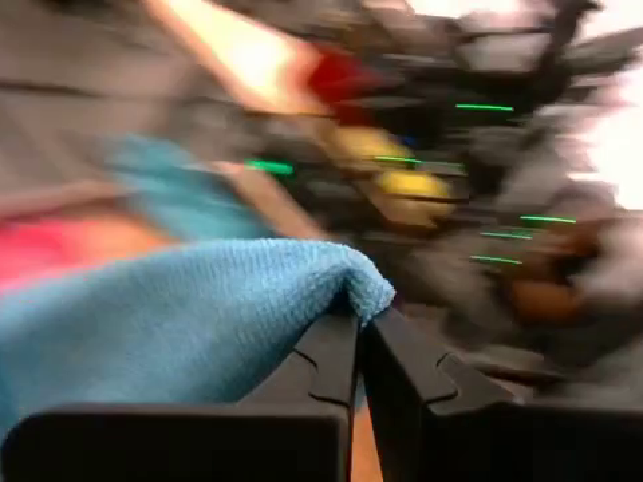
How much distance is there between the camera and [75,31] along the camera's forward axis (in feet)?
8.868

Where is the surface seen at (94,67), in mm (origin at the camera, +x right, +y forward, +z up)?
(-1347, 2561, 1029)

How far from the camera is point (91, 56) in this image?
2.620 meters

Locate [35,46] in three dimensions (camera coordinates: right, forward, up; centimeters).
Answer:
(-152.8, 230.3, 104.1)

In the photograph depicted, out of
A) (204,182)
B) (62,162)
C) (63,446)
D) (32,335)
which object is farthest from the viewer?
(62,162)

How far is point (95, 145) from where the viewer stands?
2094mm

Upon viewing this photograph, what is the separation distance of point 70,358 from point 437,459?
0.105 m

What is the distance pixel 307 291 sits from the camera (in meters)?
0.099

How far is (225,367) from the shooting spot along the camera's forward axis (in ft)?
0.334

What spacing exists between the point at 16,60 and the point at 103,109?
42.5 centimetres

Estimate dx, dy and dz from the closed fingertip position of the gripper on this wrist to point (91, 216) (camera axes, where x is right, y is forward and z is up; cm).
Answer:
(-31.4, 46.2, 5.3)

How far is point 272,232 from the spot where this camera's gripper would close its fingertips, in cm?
74.9

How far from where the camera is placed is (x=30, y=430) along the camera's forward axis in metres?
0.034

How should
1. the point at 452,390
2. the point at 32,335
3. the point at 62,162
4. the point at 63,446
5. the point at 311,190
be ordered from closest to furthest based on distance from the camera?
the point at 63,446 → the point at 452,390 → the point at 32,335 → the point at 62,162 → the point at 311,190

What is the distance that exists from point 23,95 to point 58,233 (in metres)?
1.921

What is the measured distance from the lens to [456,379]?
66 mm

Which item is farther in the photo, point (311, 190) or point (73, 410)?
point (311, 190)

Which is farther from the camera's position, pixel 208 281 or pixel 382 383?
pixel 208 281

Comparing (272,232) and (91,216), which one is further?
(272,232)

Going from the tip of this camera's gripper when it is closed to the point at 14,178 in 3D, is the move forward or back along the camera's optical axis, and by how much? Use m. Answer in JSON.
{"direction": "forward", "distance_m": 1.523}

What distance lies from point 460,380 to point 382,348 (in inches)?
0.71

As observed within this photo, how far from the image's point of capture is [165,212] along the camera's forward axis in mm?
676

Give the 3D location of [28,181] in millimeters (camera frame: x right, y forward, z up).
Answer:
(-1139, 1676, 232)

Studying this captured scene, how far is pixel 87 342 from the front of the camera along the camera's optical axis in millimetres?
118

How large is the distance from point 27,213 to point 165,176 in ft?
0.843
